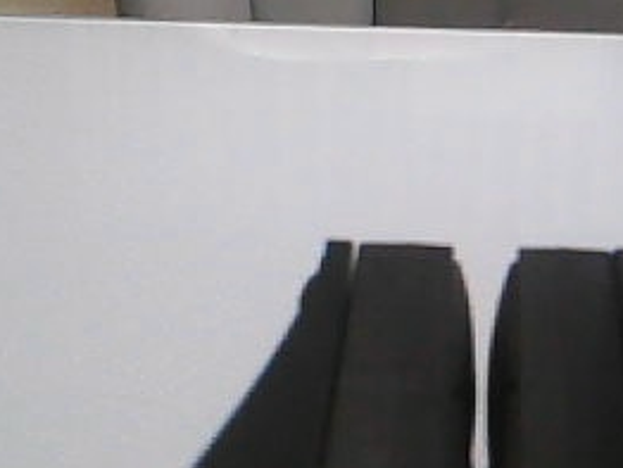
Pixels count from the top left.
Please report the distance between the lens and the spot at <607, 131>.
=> 69.2 centimetres
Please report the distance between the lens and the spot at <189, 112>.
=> 72.0 centimetres
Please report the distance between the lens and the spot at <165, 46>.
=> 82.3 centimetres
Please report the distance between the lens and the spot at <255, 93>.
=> 75.0 centimetres
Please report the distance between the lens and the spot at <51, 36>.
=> 83.7 centimetres
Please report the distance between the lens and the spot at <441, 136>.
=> 68.9 centimetres
